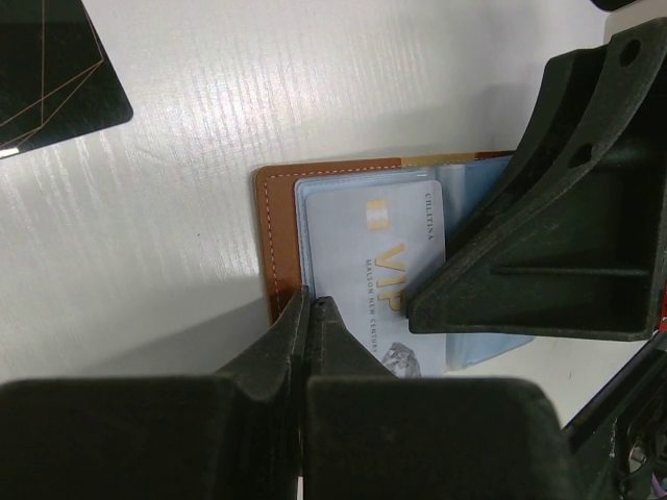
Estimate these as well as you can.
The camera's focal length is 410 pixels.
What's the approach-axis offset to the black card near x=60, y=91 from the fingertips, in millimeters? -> 21 millimeters
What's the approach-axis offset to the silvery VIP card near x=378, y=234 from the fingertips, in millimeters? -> 23 millimeters
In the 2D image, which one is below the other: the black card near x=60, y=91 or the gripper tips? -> the gripper tips
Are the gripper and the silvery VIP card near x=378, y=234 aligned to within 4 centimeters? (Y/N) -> Y
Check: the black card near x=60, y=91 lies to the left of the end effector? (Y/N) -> Y
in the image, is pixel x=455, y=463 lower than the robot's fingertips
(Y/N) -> Y
